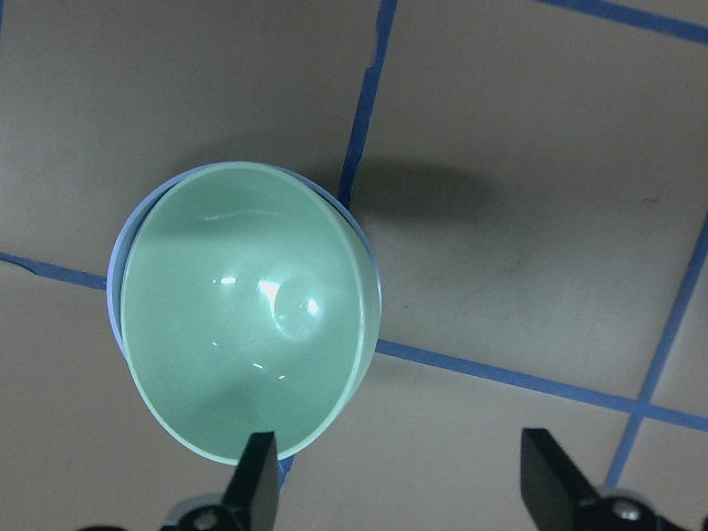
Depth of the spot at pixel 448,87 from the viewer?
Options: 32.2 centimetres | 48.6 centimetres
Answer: 32.2 centimetres
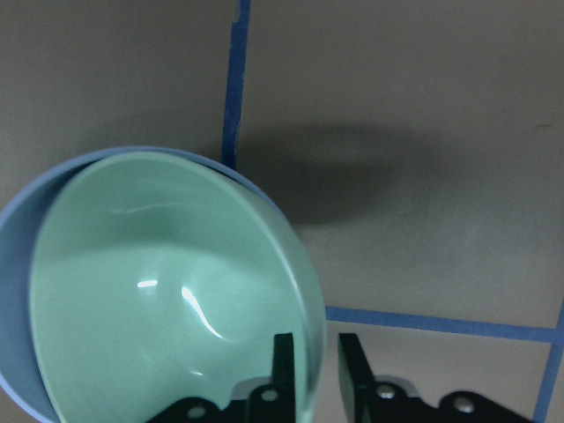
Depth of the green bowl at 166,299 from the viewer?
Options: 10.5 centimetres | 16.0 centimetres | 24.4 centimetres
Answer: 24.4 centimetres
